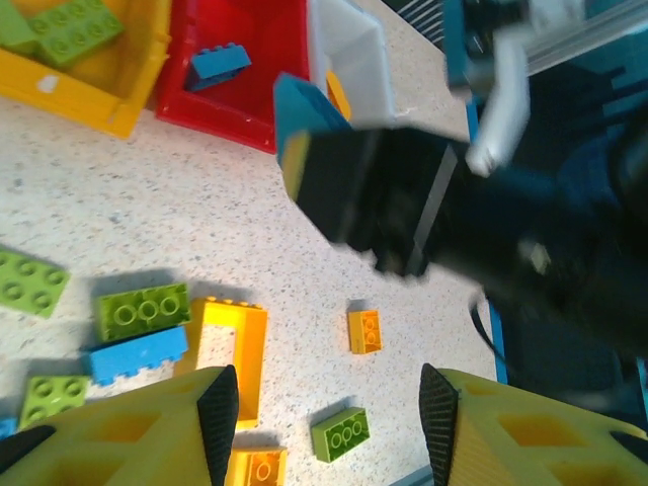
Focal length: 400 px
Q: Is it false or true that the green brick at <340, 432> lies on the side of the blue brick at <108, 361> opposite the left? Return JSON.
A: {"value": "true"}
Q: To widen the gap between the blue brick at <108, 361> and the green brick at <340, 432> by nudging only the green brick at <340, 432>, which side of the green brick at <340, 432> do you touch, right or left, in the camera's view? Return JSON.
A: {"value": "left"}
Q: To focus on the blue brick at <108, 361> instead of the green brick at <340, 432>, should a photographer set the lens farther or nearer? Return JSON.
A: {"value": "nearer"}
